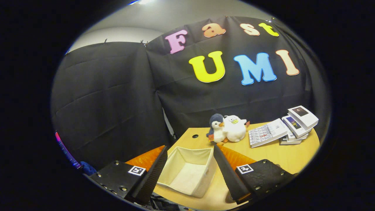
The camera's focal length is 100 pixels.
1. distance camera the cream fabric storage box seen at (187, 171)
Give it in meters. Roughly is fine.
Looks like 0.42 meters.
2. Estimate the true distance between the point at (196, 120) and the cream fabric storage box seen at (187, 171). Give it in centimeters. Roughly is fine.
I get 65 centimeters.
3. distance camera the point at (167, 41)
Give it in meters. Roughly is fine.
Its depth is about 0.82 meters.
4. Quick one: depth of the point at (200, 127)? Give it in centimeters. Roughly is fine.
Approximately 102 centimeters.
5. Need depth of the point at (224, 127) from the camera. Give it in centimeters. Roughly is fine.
It's 56 centimeters away.
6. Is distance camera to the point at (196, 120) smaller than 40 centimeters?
No.
